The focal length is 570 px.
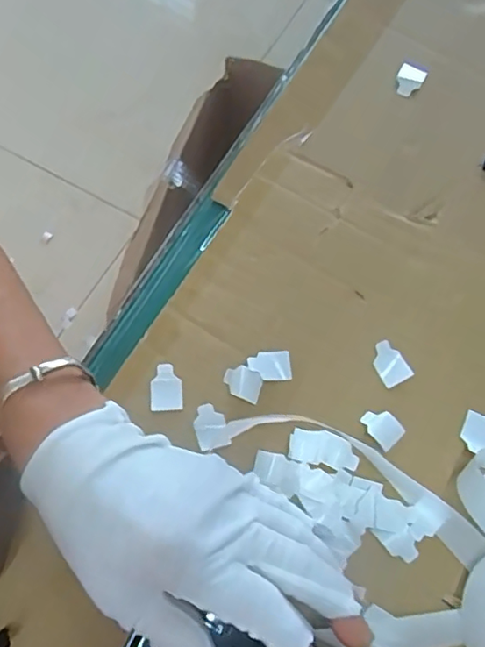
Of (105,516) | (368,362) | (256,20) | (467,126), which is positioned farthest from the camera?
(256,20)

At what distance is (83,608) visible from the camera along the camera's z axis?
291 millimetres

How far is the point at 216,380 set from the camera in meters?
0.334

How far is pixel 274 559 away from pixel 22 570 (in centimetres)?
14.1

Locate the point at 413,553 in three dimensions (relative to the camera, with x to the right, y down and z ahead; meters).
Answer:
(0.092, 0.125, 0.301)

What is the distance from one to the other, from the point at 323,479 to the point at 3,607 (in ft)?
0.586

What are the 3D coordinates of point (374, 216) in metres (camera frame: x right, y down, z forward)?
(0.086, -0.069, 0.373)

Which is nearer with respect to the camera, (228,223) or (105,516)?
(105,516)

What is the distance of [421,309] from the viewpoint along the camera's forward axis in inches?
13.87

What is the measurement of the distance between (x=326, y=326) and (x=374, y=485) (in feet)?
0.323

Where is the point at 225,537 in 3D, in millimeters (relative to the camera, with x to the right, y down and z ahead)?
(-7, 90, 235)

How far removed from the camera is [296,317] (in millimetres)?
352

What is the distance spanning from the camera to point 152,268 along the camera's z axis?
0.364 meters

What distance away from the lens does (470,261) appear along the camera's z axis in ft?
1.199

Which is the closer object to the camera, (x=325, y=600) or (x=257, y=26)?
(x=325, y=600)

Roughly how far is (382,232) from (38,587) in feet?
0.946

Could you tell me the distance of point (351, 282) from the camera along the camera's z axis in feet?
1.176

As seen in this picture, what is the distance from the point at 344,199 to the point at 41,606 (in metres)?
0.298

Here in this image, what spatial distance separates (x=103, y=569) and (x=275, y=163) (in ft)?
0.880

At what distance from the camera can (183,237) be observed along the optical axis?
1.208 ft

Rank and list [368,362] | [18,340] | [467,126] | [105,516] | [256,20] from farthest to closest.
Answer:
[256,20], [467,126], [368,362], [18,340], [105,516]

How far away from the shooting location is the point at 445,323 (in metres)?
0.349

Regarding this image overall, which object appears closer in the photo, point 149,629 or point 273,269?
point 149,629
